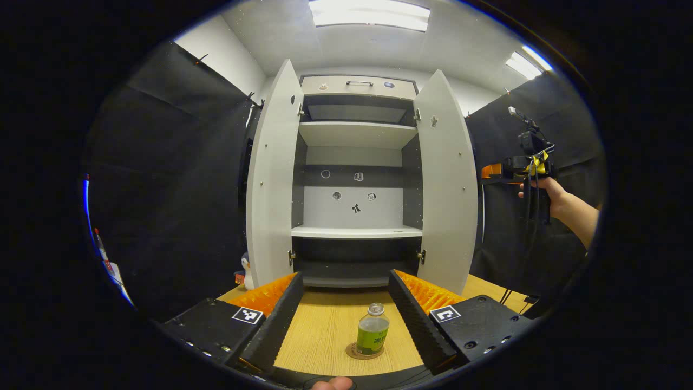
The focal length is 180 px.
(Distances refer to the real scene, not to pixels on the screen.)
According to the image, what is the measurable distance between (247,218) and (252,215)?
0.40 inches

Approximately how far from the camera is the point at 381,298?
578 mm

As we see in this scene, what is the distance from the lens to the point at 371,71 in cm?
144.5

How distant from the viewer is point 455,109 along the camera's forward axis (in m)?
0.320

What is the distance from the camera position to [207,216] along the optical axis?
2.436 ft

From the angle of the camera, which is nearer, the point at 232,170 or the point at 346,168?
the point at 346,168

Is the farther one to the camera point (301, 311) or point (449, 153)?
point (301, 311)

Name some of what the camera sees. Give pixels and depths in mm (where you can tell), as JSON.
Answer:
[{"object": "white cabinet", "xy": [357, 178], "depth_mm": 805}, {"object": "small clear bottle", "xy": [373, 330]}, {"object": "round brown coaster", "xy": [352, 351]}, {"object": "small penguin toy", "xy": [247, 267]}]

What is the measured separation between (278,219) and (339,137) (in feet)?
1.588

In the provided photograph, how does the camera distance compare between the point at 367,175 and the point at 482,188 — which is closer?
the point at 367,175

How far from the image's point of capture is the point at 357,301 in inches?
22.00

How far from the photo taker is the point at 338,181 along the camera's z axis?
80.5 centimetres

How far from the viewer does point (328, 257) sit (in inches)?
30.45

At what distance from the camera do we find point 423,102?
0.487 meters

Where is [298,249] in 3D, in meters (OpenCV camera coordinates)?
(-0.188, 0.238, 0.641)

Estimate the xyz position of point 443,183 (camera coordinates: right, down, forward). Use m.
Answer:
(0.269, -0.043, 0.421)

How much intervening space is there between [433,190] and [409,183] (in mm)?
246

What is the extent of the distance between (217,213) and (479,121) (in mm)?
1967
